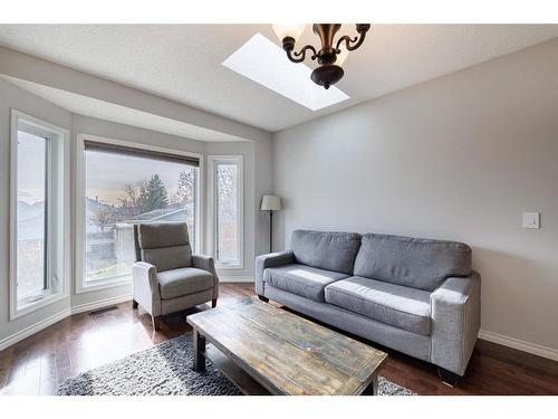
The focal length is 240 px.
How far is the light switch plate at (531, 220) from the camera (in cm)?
185.7
